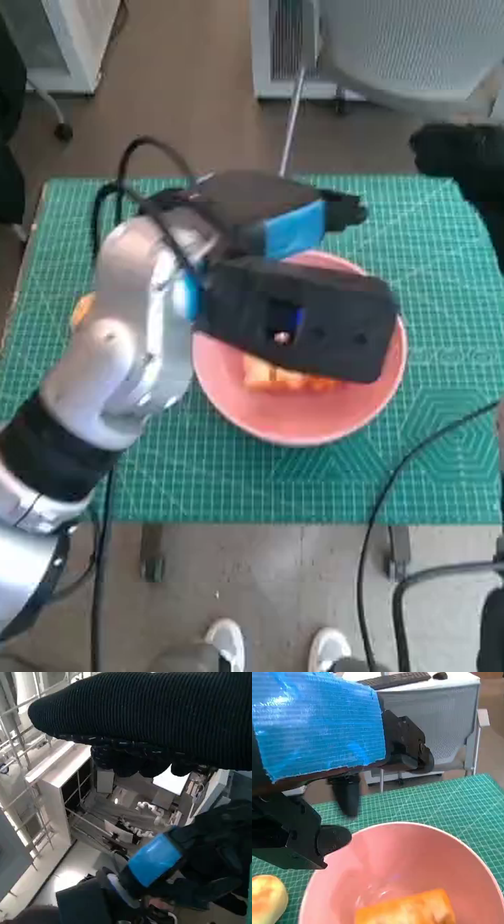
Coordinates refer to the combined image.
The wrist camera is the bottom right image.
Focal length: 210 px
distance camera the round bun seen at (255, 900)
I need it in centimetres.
approximately 27.0 centimetres
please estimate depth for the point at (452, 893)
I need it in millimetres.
approximately 246 millimetres
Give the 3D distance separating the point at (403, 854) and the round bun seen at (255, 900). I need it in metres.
approximately 0.204 metres
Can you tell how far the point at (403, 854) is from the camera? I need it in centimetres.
approximately 28.2 centimetres
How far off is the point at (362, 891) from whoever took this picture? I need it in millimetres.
approximately 276 millimetres
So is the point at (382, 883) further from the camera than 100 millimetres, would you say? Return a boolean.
true
